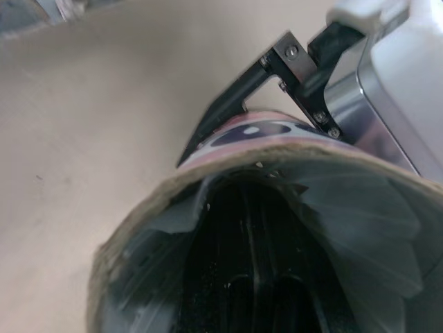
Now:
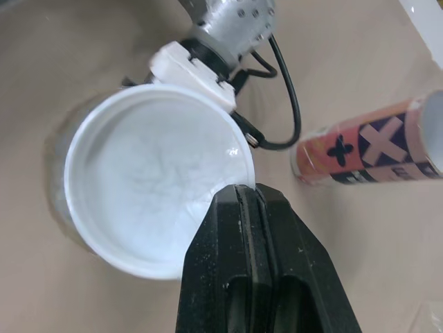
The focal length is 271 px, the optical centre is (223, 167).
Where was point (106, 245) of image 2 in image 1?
moved
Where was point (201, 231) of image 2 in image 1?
on the gripper
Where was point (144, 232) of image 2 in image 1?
out of view
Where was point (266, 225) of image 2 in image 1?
on the gripper
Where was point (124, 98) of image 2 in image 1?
moved
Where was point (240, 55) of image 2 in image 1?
moved
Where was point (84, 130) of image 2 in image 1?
moved
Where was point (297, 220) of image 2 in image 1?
on the gripper
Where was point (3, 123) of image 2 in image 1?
out of view
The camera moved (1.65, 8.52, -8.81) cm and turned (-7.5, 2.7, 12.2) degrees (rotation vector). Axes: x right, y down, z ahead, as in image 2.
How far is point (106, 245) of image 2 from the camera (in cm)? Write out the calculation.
Same point in image 1: it moved, so can't triangulate
Depth: about 9.3 cm
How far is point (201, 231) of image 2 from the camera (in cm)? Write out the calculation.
Same point in image 1: it moves with the camera, so can't triangulate
Depth: about 6.8 cm
